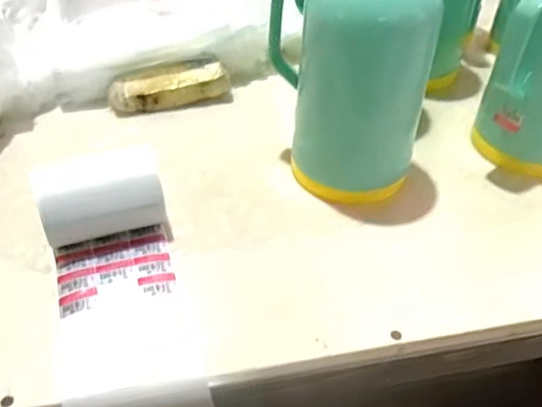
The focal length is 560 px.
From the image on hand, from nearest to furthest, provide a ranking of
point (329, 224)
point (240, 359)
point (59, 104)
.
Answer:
point (240, 359), point (329, 224), point (59, 104)

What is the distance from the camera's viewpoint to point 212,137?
0.695m

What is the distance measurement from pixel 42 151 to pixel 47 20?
0.228m

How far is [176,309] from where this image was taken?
19.34 inches

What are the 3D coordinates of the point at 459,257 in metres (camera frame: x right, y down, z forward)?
(0.190, 0.055, 0.564)

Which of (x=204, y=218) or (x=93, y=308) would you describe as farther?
(x=204, y=218)

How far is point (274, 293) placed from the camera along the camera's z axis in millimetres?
507

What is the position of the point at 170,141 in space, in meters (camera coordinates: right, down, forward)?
(-0.124, -0.077, 0.685)

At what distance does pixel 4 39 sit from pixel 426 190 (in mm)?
549

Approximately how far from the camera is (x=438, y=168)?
64.6 cm

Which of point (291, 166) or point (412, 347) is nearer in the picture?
point (412, 347)

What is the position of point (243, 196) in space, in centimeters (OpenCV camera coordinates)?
(-2.9, -0.8, 60.1)

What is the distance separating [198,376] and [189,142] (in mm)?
324

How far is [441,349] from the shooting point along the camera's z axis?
0.485 m

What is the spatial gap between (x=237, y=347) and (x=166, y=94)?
0.380 meters

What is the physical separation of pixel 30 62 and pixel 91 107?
92 millimetres

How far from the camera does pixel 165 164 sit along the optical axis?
0.648 metres

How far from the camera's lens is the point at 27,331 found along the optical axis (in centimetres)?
47.1

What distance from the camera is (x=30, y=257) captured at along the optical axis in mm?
532

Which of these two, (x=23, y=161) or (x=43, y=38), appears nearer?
(x=23, y=161)

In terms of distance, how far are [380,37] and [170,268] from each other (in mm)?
291

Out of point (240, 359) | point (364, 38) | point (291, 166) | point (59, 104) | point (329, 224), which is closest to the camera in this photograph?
point (240, 359)

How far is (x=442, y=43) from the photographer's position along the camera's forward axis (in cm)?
73.9
